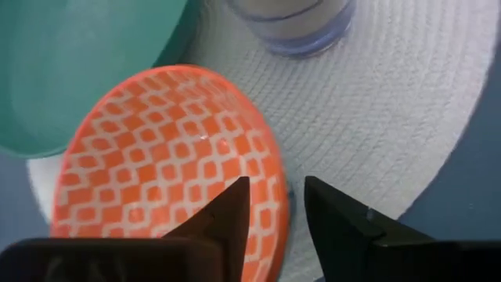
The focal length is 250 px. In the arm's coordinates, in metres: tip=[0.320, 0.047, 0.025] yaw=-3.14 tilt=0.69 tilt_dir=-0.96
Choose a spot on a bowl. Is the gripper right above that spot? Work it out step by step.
Bowl: at (174, 135)
Where the gripper would land: (295, 186)
Gap right in the image: about -0.063 m
Gap up in the image: about 0.029 m
Image right, in the arm's axes = (cos(yaw), sin(yaw)) = (cos(-3.14), sin(-3.14)) = (-1.000, -0.002)
Image up, in the arm's axes = (-sin(yaw), cos(yaw)) = (0.002, -1.000)
Move = gap right * image right + gap up * image up = -0.063 * (-1.000, -0.002) + 0.029 * (0.002, -1.000) = (0.063, -0.029) m
New position = tip + move = (0.320, 0.047) + (0.063, -0.029) = (0.383, 0.018) m
Distance to move = sqrt(0.063^2 + (-0.029)^2) = 0.069 m
Lined up (within 0.02 m)? 0.069 >= 0.02, so no
